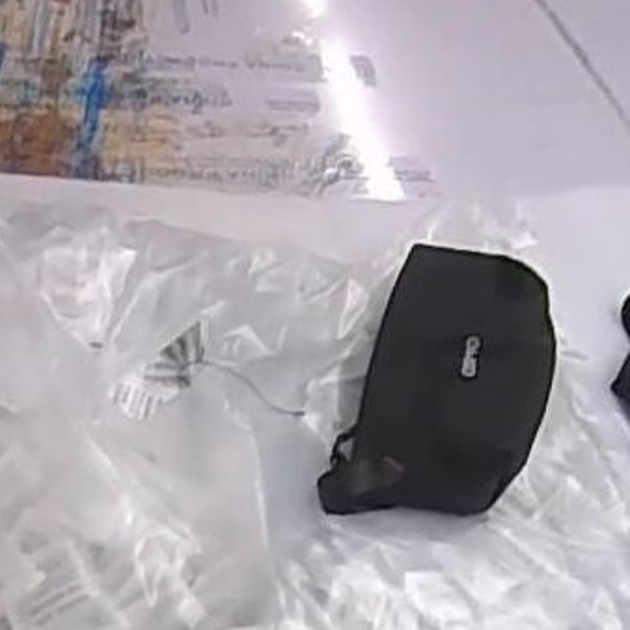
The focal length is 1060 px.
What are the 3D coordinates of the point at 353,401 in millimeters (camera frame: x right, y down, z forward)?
(21, 49, 611)

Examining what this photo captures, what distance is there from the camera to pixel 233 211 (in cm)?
80.9

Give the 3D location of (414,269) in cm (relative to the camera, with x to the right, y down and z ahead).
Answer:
(5.9, -2.7, 67.1)

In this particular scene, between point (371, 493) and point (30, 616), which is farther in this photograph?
point (371, 493)

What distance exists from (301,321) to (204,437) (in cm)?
12.8

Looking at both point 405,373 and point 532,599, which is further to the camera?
point 405,373

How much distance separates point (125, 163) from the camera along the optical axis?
0.838m

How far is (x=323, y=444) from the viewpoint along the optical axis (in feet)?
1.942

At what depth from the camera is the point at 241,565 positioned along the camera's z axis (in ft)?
1.537

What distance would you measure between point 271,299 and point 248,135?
0.310 m

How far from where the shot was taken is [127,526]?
465mm

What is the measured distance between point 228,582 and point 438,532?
12.6 centimetres

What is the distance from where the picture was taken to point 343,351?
2.092 feet

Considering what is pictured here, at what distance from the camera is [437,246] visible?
684 mm

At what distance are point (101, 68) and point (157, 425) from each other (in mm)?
535

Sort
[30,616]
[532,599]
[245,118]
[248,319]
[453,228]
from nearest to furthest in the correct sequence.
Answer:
[30,616] → [532,599] → [248,319] → [453,228] → [245,118]

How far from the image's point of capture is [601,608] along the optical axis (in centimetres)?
52.9

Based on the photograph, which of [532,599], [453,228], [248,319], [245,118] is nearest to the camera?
[532,599]

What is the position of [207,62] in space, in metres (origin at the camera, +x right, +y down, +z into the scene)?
(-0.101, -0.234, 1.000)

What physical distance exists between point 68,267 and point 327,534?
225 millimetres

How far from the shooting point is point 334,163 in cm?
86.9

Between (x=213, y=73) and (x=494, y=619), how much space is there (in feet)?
2.051

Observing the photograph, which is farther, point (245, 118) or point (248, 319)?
point (245, 118)
